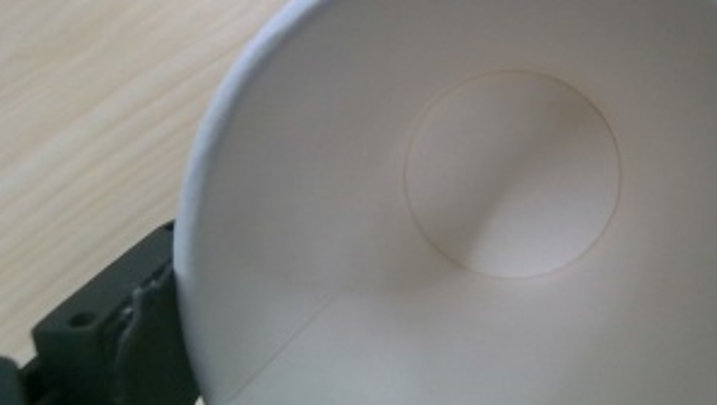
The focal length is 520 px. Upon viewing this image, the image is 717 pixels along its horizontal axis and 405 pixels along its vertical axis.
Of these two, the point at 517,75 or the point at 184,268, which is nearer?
the point at 184,268

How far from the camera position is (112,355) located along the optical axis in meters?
0.066

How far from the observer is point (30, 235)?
198 millimetres

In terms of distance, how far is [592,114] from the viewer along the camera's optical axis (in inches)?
4.05

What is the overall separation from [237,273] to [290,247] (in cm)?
1.1

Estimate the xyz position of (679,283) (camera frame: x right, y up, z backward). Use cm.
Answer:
(5.5, -1.4, -8.4)

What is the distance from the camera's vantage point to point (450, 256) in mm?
121

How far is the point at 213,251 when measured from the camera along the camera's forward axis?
0.079 metres

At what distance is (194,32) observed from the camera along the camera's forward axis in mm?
221

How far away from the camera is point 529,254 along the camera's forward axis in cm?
11.6

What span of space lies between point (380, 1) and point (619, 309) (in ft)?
0.229

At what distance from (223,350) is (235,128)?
3.4 centimetres

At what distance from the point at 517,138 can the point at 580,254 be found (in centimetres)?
3.0

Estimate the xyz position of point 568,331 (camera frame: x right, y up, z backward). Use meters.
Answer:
(0.040, -0.025, -0.097)

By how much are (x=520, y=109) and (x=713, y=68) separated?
4.3 centimetres

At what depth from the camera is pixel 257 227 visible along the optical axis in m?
0.085

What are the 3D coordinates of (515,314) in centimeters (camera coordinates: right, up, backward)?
(3.3, -2.3, -10.7)

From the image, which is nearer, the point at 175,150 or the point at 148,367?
the point at 148,367

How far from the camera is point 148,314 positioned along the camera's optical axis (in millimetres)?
71

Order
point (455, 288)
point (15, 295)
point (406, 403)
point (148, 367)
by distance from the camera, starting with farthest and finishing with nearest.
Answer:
1. point (15, 295)
2. point (455, 288)
3. point (406, 403)
4. point (148, 367)

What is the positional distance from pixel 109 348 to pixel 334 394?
3.8 cm

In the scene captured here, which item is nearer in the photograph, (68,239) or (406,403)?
(406,403)

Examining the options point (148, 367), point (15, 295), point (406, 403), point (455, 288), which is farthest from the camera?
point (15, 295)
